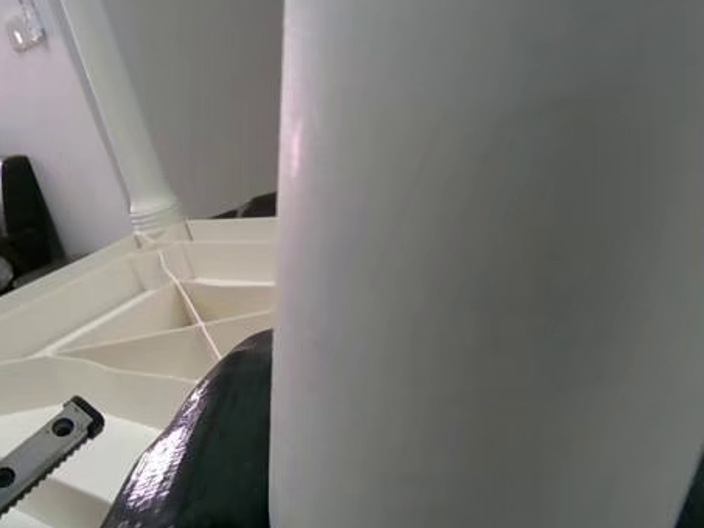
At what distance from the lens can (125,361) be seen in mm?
346

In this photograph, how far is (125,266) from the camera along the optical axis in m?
0.542

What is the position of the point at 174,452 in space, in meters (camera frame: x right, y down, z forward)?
(-0.017, 0.018, 0.059)

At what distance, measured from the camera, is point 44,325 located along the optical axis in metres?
0.485

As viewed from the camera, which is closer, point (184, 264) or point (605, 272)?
point (605, 272)

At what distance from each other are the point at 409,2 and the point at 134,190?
2.015 ft

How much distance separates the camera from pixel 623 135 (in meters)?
0.043

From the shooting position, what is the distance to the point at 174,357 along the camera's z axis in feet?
1.129

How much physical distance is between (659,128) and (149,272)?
53.5 centimetres

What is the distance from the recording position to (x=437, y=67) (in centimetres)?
4.4

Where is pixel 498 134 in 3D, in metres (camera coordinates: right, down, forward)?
(0.010, -0.009, 0.044)

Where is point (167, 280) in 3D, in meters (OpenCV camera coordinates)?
(-0.155, 0.014, 0.529)

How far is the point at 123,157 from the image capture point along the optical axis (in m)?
0.610

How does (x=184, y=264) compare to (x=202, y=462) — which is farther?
(x=184, y=264)

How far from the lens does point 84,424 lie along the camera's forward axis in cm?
18.2

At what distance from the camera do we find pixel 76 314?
1.662 feet

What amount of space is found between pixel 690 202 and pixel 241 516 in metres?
0.045
